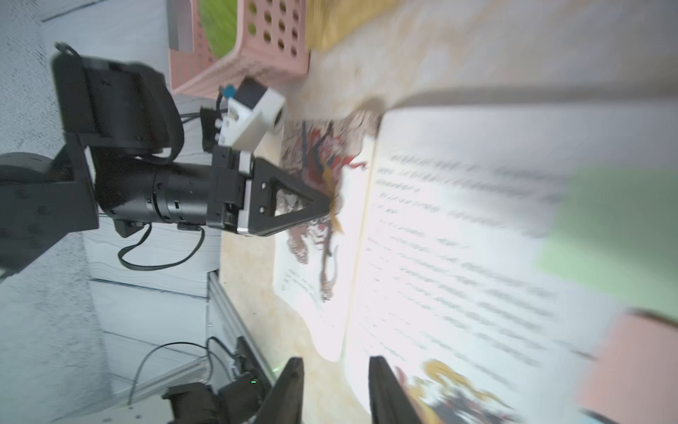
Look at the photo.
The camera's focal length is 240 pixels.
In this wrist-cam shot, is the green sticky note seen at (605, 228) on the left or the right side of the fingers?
Right
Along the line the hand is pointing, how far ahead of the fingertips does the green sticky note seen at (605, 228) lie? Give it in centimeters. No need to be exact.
Approximately 4 cm
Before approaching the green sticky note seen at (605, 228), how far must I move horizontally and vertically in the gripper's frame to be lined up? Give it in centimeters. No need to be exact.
13 cm right, then 4 cm up
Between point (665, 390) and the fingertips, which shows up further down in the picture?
Point (665, 390)
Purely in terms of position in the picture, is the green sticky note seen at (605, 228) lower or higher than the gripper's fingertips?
Higher
